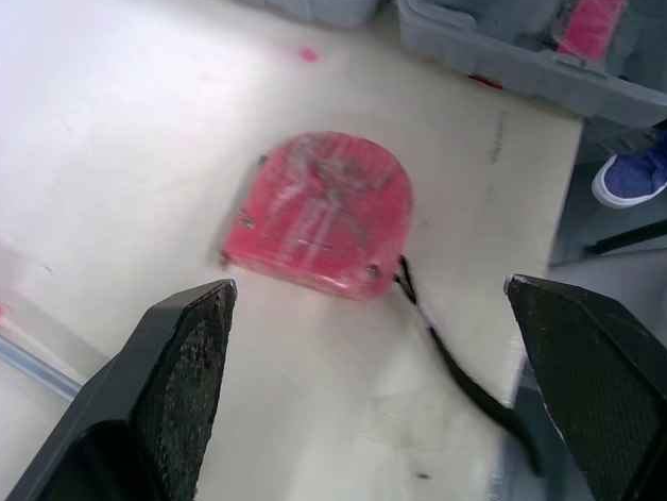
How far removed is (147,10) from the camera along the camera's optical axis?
196 millimetres

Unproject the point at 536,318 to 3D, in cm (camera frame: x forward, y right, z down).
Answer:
(9.1, 4.5, 1.5)

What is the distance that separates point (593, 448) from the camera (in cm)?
7.1

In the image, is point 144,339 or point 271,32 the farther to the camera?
point 271,32

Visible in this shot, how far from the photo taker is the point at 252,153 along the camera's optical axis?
0.169 metres

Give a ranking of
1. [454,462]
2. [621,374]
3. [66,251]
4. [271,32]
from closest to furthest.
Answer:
[621,374], [454,462], [66,251], [271,32]

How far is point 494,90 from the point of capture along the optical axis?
0.579 ft

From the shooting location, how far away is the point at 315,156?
152 mm

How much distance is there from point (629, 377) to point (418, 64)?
0.506 feet

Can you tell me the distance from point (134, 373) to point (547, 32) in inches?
7.59

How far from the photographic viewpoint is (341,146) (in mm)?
153

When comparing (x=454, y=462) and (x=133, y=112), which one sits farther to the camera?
(x=133, y=112)

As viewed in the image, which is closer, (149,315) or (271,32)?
(149,315)

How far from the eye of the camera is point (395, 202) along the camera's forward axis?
144mm

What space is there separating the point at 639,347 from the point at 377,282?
0.256 ft

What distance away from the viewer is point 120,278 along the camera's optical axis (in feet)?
0.496

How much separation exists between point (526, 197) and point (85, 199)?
17.2 centimetres

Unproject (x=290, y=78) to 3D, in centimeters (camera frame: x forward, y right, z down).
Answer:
(18.0, -1.8, -7.4)

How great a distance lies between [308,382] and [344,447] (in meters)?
0.023

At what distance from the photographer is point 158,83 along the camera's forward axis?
7.14 inches

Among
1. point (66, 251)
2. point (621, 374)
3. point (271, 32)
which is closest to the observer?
point (621, 374)

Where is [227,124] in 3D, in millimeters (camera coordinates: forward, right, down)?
(173, -44, -52)

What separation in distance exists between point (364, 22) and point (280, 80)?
48 mm
